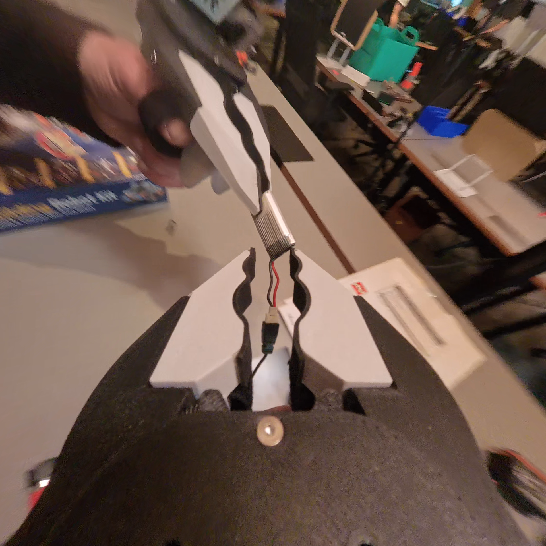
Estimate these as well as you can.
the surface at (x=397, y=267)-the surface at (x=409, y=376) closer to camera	The surface at (x=409, y=376)
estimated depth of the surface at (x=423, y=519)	3.9 centimeters
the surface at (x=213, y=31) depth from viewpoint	17.5 centimeters
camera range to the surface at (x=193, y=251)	36.2 centimeters
